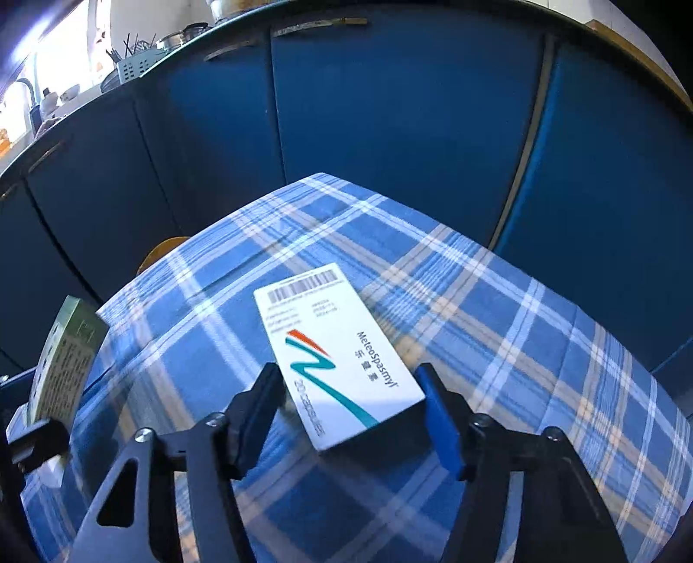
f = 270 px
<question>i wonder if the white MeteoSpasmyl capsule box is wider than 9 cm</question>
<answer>Nope</answer>
